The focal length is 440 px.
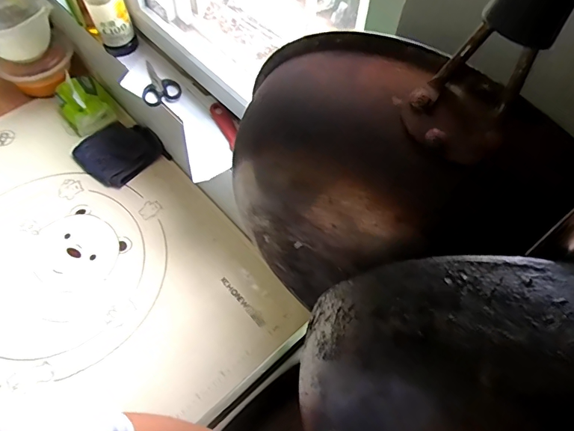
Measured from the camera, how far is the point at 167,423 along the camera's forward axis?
38.8 cm

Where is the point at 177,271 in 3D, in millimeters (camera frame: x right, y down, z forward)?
(-198, 101, 787)

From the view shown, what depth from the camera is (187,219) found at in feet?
2.803

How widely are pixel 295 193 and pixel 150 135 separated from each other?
74.5 centimetres

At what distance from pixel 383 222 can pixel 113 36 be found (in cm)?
70.1

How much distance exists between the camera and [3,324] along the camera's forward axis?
2.349 ft

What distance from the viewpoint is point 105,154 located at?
87.1 centimetres

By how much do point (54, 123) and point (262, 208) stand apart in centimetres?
81.6

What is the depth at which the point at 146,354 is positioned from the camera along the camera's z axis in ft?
2.335

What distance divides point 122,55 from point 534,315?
82.5 cm

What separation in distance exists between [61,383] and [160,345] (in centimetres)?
15.9

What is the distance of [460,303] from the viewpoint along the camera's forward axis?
16.6 centimetres

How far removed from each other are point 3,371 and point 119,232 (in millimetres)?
282

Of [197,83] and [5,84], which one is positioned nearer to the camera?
[197,83]

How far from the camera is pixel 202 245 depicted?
827 millimetres

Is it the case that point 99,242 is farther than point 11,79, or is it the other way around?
point 11,79

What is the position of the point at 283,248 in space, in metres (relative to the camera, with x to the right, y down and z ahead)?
(-0.002, 0.025, 0.323)

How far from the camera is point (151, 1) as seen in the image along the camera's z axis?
0.714 metres

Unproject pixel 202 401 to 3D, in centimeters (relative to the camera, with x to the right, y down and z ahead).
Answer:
(-13.0, 28.5, 67.0)

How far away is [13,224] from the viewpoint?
2.631 ft

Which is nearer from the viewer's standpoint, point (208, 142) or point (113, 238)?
point (208, 142)

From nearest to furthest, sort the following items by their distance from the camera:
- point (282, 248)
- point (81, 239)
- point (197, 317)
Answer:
point (282, 248) → point (197, 317) → point (81, 239)

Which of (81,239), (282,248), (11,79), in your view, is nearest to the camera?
(282,248)
